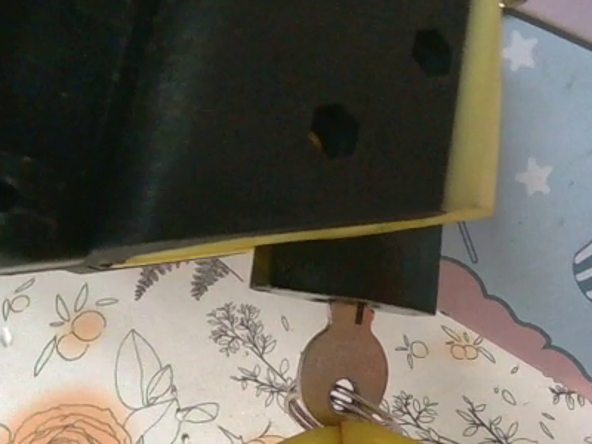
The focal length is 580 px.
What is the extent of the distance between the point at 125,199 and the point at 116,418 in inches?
5.40

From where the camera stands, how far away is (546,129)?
10.3cm

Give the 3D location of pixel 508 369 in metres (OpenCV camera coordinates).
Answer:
(0.068, 0.047, 0.179)

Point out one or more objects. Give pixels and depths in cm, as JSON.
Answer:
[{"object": "padlock", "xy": [352, 278], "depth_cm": 8.6}, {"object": "key", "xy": [338, 360], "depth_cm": 9.4}]

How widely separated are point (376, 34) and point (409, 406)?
13.6 cm

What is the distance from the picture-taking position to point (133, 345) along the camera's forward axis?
7.20 inches

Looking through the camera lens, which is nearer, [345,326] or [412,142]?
[412,142]

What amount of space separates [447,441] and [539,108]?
10.6 centimetres

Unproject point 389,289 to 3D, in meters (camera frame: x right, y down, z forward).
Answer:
(0.015, 0.011, 0.090)

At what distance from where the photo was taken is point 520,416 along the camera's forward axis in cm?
17.0

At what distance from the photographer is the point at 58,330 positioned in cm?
18.6

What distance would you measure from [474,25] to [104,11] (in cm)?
4.2

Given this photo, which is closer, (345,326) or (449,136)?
(449,136)

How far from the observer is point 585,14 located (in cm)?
9.4

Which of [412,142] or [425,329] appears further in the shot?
[425,329]

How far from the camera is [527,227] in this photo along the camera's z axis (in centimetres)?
10.9

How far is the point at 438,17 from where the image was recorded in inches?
2.61

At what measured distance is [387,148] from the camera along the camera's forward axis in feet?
0.20
